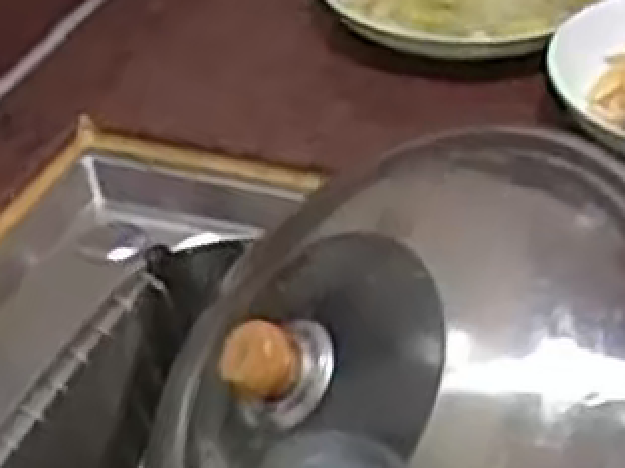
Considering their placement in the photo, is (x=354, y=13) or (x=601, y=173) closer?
(x=601, y=173)

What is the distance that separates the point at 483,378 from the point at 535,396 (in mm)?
39

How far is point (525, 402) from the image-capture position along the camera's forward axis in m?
0.673

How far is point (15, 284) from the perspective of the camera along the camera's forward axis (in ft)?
3.020

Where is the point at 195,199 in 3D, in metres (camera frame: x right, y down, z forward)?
(-0.072, -0.021, 0.902)

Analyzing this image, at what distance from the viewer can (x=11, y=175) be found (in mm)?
896

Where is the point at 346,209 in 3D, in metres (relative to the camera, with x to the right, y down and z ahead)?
(0.018, -0.012, 0.752)

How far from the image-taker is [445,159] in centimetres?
74.7

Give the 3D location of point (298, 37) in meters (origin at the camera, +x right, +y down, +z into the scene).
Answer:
(-0.010, -0.135, 0.995)

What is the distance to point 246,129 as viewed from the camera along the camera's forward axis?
969 millimetres

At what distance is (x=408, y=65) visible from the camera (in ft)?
3.070

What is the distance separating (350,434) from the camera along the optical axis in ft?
2.544

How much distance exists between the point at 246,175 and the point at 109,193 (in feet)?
0.278

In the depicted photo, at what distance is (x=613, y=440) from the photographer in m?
0.667

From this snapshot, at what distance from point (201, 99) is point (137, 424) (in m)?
0.238

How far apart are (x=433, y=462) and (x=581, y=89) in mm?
318

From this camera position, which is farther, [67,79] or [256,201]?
[67,79]

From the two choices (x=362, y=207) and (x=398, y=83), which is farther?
(x=398, y=83)

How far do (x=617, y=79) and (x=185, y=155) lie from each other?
0.889ft

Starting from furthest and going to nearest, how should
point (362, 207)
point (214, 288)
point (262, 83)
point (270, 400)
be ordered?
1. point (262, 83)
2. point (214, 288)
3. point (362, 207)
4. point (270, 400)

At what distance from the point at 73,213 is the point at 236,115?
0.132 metres

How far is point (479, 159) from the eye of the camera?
742 millimetres

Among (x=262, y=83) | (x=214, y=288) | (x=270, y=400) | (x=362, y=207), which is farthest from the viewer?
(x=262, y=83)
